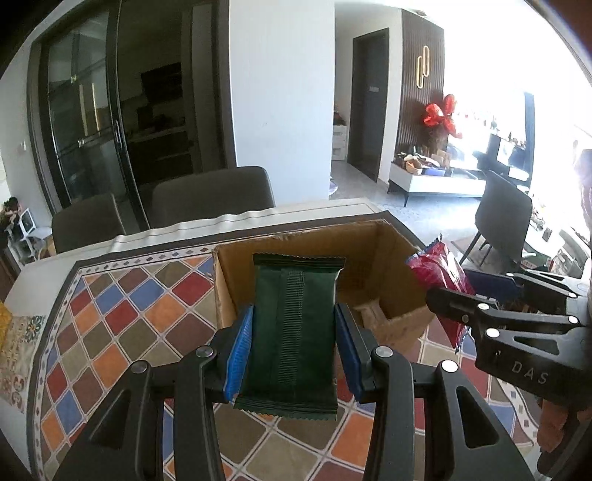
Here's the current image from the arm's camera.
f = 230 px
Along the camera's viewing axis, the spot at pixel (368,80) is 2.4 metres out.
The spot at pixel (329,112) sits 1.2 metres from the camera.
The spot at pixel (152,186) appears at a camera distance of 2.7 metres.
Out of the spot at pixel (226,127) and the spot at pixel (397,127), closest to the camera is the spot at pixel (226,127).
